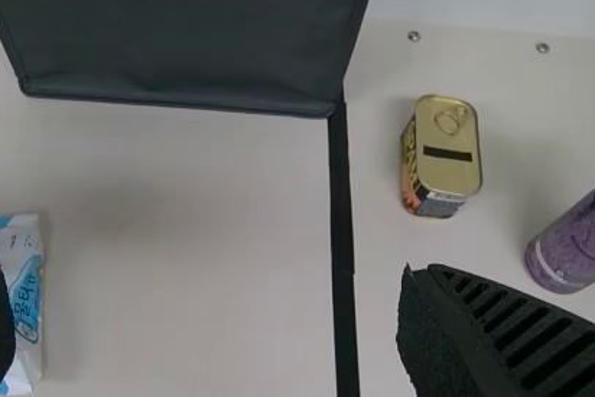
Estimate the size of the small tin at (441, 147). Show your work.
Physical span ≈ 11.0 cm
Edges: (441, 96), (441, 217)
Apparent span = 217 − 96 = 121 px
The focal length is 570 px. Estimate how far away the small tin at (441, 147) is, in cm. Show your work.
Depth = focal length × physical span ÷ apparent span = 570 × 11.0 ÷ 121 = 51.8 cm
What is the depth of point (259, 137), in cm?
52.8
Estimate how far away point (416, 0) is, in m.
0.588
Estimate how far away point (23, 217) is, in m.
0.451
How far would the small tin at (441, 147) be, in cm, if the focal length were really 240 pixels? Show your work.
Depth = focal length × physical span ÷ apparent span = 240 × 11.0 ÷ 121 = 21.8 cm
